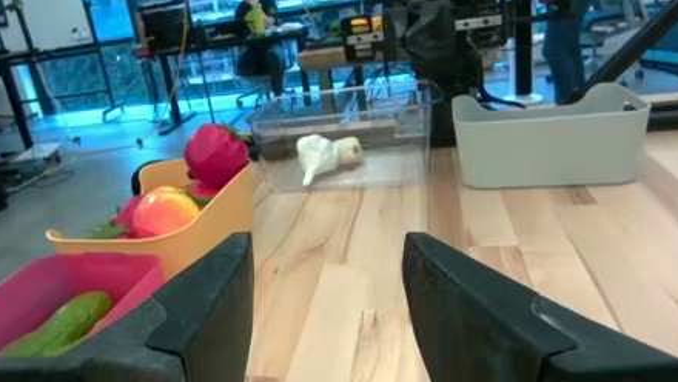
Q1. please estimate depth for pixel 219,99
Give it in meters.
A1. 4.102 meters

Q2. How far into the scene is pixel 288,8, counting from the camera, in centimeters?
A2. 390.3 centimeters

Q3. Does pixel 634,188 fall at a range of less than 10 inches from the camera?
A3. no

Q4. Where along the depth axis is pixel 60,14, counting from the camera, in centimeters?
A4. 390.3 centimeters

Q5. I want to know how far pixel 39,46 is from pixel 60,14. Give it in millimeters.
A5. 357 millimeters

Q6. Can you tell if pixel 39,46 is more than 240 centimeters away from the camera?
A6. yes

